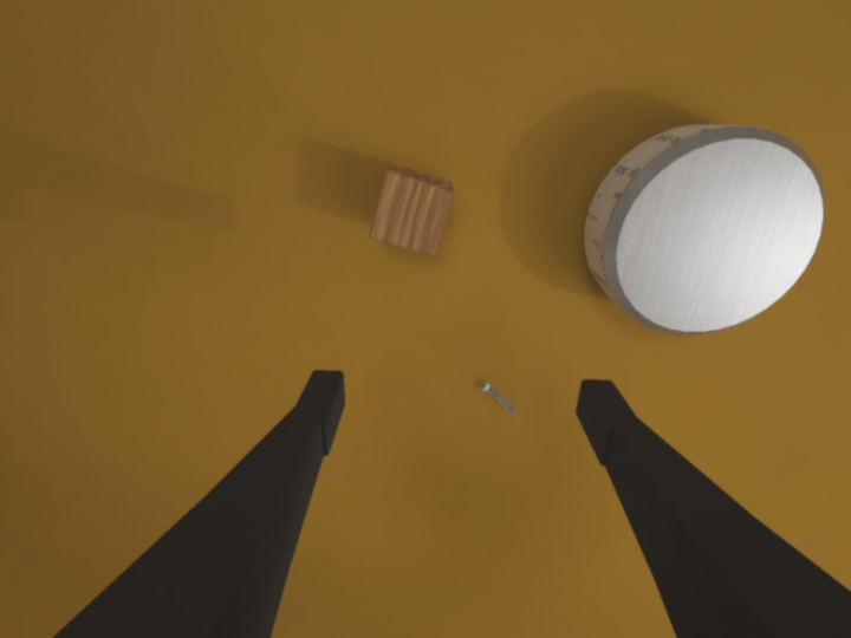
How far to go forward till I'm level with point column 145, row 217?

9.9 centimetres

How far to go forward till I'm level with the cube?

7.0 centimetres

How far to go forward till I'm level with the can?

6.2 centimetres

How far to go forward till I'm level with point column 588, row 191?

9.8 centimetres

